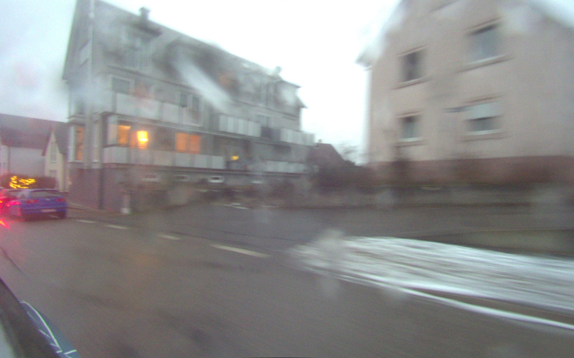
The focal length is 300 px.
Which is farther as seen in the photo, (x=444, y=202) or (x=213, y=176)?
(x=213, y=176)

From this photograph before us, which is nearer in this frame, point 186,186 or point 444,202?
point 444,202

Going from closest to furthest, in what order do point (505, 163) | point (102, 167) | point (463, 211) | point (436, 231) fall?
point (436, 231)
point (463, 211)
point (505, 163)
point (102, 167)

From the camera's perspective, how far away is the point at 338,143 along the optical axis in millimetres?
13512

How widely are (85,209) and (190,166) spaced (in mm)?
6643

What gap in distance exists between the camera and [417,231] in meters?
7.13

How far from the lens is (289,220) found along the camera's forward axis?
1006 cm

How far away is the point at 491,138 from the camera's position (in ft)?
33.9

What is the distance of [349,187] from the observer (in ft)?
36.5

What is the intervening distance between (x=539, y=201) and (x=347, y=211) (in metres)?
5.62

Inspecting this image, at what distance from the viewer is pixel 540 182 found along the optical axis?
8913 mm

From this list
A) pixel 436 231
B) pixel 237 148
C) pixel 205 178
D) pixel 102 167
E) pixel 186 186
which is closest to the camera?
pixel 436 231

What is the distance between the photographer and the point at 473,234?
233 inches

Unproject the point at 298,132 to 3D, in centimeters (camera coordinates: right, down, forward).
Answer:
(150, -421, 2847)

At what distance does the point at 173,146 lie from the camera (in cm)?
1848

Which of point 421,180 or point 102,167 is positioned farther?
point 102,167

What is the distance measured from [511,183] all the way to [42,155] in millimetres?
44075

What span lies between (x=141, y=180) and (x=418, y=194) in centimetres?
1322

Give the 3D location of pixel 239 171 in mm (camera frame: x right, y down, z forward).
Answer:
(-3252, -446, 22372)

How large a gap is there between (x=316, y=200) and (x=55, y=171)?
33.4 metres

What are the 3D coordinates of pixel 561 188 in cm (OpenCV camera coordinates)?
(809, 29, 865)

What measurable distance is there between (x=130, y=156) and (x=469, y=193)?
53.6ft

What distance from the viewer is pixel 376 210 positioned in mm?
10399
